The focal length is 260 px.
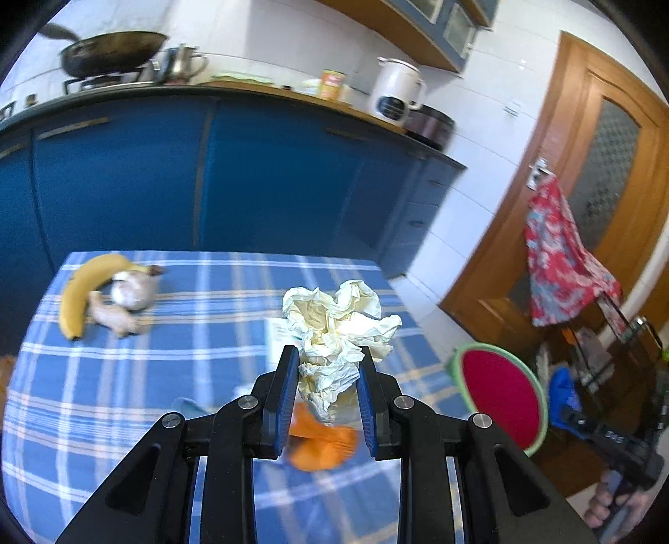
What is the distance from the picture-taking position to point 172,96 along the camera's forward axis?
1.008 ft

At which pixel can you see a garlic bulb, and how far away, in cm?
(134, 289), 22.7 cm

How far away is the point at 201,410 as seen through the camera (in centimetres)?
17.8

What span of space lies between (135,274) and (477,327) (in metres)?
1.518

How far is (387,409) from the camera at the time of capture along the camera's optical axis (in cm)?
7.6

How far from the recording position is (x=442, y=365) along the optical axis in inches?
12.72

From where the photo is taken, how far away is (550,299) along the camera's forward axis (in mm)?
739

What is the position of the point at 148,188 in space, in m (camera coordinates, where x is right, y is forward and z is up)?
(-0.361, 0.397, 0.194)

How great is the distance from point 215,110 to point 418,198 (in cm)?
95.7

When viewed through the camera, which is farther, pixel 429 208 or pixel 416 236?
pixel 416 236

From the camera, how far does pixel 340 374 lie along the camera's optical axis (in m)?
0.110

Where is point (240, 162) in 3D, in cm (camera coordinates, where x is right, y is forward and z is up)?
(-19.5, 50.0, 27.2)

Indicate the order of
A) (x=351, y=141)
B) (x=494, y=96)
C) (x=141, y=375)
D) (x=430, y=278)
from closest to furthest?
(x=141, y=375) → (x=351, y=141) → (x=494, y=96) → (x=430, y=278)

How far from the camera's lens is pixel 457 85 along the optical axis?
3.223 ft

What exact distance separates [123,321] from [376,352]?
9.88 inches

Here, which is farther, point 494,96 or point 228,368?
point 494,96

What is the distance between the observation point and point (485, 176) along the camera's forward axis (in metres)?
1.072

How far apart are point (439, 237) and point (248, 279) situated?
4.263ft

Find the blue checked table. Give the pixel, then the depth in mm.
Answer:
[167, 377], 201 mm

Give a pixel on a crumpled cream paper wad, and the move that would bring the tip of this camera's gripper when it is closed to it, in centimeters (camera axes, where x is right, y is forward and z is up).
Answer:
(341, 327), offset (0.6, -1.0, 1.5)

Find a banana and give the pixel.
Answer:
(84,289)
